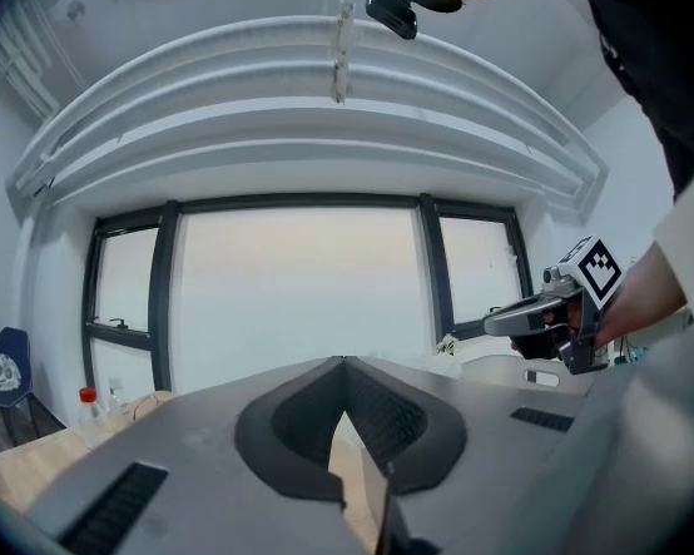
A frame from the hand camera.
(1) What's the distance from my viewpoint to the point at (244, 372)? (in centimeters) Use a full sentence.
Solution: The point at (244, 372) has a depth from the camera of 87.8 cm.
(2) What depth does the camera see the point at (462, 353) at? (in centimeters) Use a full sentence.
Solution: In this image, the depth of the point at (462, 353) is roughly 103.8 cm.
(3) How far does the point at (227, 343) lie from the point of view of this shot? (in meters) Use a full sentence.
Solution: From the lens, the point at (227, 343) is about 0.887 m away.
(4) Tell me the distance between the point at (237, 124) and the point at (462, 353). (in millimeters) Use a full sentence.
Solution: The point at (237, 124) and the point at (462, 353) are 1788 mm apart.
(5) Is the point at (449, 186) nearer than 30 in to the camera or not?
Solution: no
